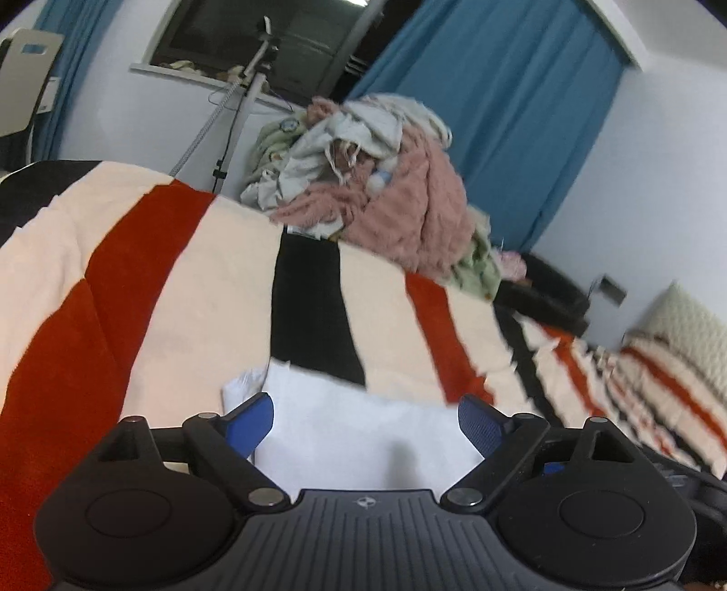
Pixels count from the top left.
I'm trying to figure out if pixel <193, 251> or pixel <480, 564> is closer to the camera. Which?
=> pixel <480, 564>
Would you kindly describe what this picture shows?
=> A black gripper with blue pads is at a white cloth on a surface covered in cream, red and black stripes, with a heap of crumpled fabrics, a thin stand and blue curtains behind it.
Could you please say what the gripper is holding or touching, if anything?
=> It appears to be holding a piece of white cloth between its fingers.
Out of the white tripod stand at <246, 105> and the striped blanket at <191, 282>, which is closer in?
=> the striped blanket
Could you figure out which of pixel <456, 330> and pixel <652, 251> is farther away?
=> pixel <652, 251>
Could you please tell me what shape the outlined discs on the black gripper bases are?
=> Round, like circles
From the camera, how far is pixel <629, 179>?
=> about 1.350 meters
